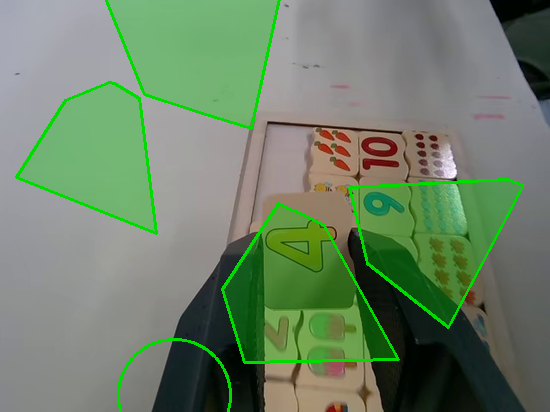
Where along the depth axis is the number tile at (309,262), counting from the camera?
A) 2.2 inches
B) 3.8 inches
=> B
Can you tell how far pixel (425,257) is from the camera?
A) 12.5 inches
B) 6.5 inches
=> B
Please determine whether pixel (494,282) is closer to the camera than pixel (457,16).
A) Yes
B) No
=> A
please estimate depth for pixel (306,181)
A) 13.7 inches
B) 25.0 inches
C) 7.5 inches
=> C
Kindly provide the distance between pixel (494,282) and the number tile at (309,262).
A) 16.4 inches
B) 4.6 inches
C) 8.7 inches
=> B
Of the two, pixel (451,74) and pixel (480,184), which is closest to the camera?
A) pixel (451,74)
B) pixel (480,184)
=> B
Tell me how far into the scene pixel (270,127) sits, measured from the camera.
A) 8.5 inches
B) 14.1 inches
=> A
